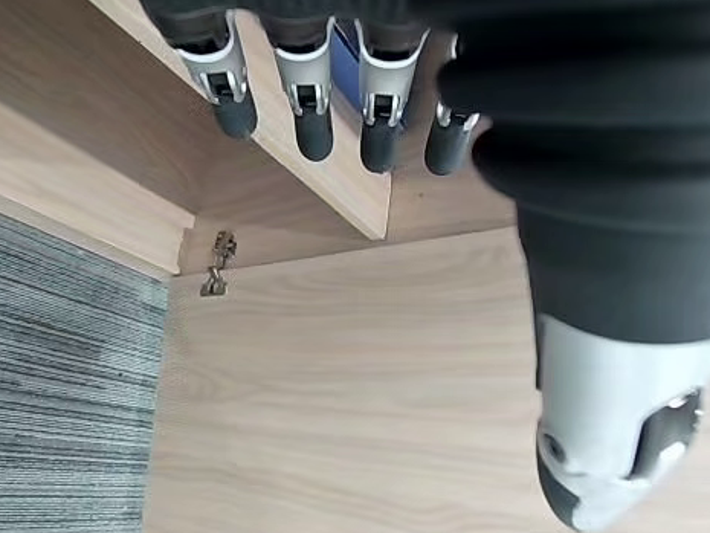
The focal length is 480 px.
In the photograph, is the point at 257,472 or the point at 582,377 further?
the point at 257,472

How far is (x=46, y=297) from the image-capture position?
0.676 m

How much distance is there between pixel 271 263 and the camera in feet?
2.237

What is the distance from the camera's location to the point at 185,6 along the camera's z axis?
0.081 metres

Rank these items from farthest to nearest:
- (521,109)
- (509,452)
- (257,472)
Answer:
(257,472) > (509,452) > (521,109)

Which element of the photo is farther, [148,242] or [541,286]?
[148,242]

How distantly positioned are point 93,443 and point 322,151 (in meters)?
0.720

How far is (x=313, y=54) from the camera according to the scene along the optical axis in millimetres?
139

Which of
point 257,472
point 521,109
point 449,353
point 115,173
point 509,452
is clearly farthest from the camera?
point 115,173

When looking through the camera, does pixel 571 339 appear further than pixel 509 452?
No

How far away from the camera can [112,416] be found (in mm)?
738

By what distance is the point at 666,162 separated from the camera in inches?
2.43

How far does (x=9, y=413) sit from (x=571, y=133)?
0.765 metres

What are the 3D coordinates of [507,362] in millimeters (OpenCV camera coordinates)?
(160, 101, 500)

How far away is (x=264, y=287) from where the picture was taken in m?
0.674

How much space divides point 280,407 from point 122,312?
1.121 feet

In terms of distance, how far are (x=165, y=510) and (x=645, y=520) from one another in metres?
0.592

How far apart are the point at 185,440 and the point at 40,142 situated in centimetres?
44.4

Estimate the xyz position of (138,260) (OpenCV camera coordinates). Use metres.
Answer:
(-0.338, -0.009, 0.742)

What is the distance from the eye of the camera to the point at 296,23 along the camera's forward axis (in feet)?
0.391

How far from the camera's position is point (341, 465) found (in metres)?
0.555

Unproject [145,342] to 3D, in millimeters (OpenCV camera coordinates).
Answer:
(-356, 130, 804)

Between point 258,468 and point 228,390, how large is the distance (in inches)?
4.56
